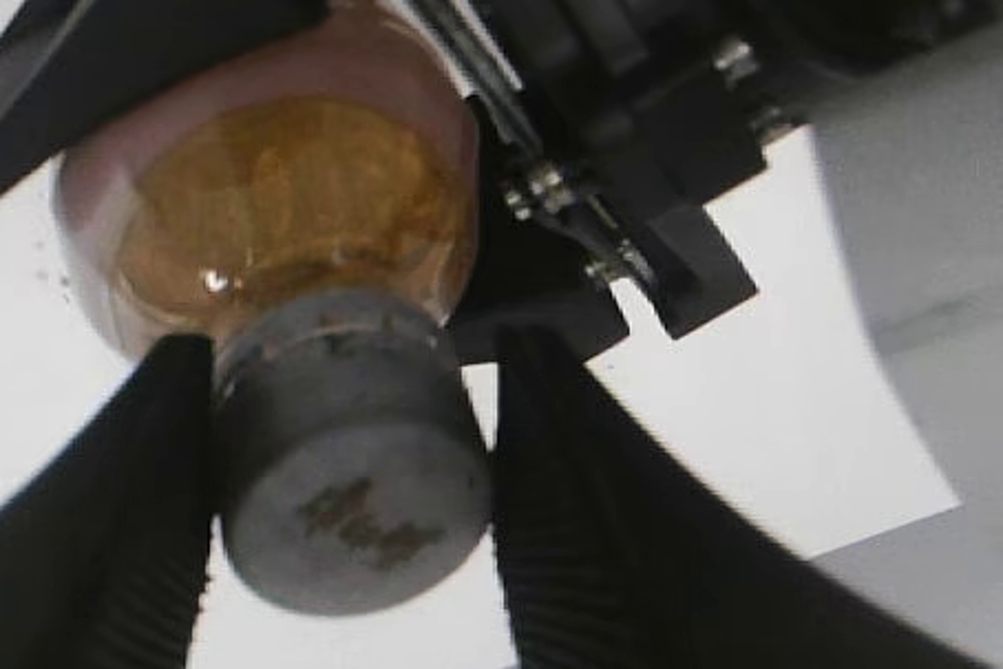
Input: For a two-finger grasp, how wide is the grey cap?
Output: 2.7 cm
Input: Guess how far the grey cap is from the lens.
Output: 10.8 cm
